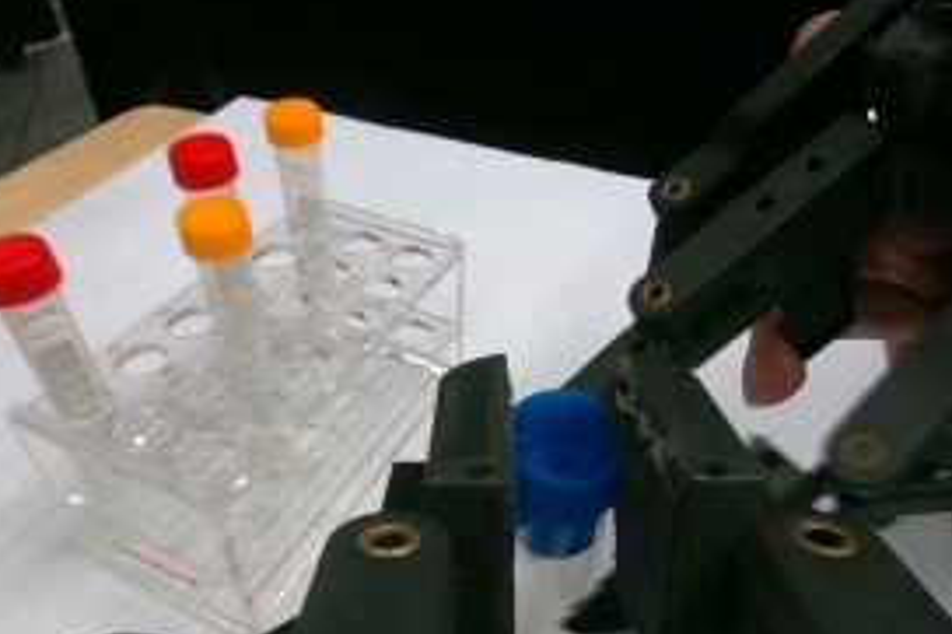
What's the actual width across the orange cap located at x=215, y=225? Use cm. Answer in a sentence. In reality, the orange cap located at x=215, y=225 is 2.0 centimeters wide.
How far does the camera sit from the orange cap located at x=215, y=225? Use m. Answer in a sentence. The orange cap located at x=215, y=225 sits 0.224 meters from the camera.
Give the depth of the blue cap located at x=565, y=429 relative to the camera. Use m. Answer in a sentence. From the viewpoint of this photo, the blue cap located at x=565, y=429 is 0.089 meters away.
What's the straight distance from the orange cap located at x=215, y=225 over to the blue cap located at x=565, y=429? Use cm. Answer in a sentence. Between the orange cap located at x=215, y=225 and the blue cap located at x=565, y=429, the distance is 17.1 centimeters.
